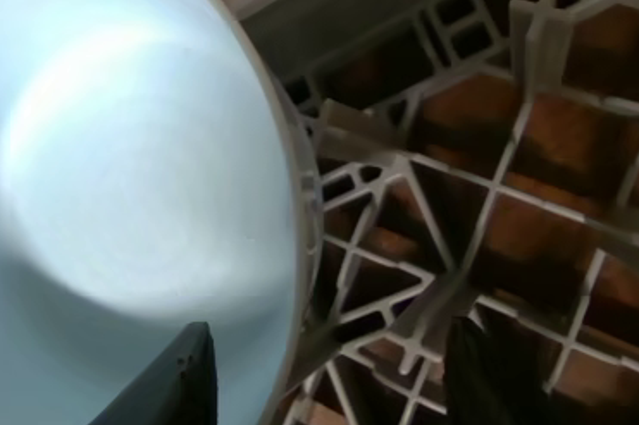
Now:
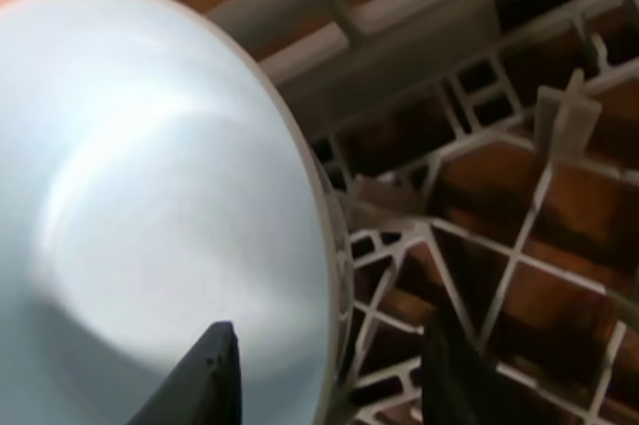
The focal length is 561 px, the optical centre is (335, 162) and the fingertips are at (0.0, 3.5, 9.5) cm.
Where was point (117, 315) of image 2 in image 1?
[88, 264]
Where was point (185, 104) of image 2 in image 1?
[143, 33]
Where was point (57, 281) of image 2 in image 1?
[21, 229]
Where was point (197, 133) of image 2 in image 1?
[158, 64]
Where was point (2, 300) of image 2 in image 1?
out of view
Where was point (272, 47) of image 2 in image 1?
out of view
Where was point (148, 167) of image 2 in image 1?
[112, 100]
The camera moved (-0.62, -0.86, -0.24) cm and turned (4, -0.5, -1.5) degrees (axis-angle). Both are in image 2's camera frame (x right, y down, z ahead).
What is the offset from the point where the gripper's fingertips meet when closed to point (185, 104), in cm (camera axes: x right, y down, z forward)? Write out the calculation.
Same point in image 1: (143, 33)
Lens distortion: small
Without the rotation = (143, 33) rotated by (-4, 0.5, 1.5) degrees = (154, 69)
Disparity in y = 69 - 104 = -35 px
Pixels from centre = 69 - 162 = -93 px
Depth = (focal length * move down - pixels from centre * move ahead) / disparity = (561 * (-0.86) - (-93) * (-0.24)) / (-35) = (-482.46 - 22.32) / (-35) = -504.78 / (-35) = 14.4 cm
Right of the camera = (x - centre x) * depth / focal length = (185 - 335) * 14.4 / 561 = -3.9 cm
Down from the camera = (y - centre y) * depth / focal length = (104 - 162) * 14.4 / 561 = -1.5 cm
Offset = (right, down, depth) - fingertips = (-3.9, -1.5, 14.4) - (0.0, 3.5, 9.5) = (-3.9, -5.0, 4.9) cm
Would the fingertips close on that exact spot? no
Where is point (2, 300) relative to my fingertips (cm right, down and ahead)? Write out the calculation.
Same point in image 1: out of view, so can't triangulate
Depth ≈ 14.6 cm
Right of the camera = (x - centre x) * depth / focal length = (2 - 335) * 14.6 / 561 = -8.7 cm
Down from the camera = (y - centre y) * depth / focal length = (300 - 162) * 14.6 / 561 = 3.6 cm
Offset = (right, down, depth) - fingertips = (-8.7, 3.6, 14.6) - (0.0, 3.5, 9.5) = (-8.7, 0.1, 5.1) cm
Would the fingertips close on that exact spot? no
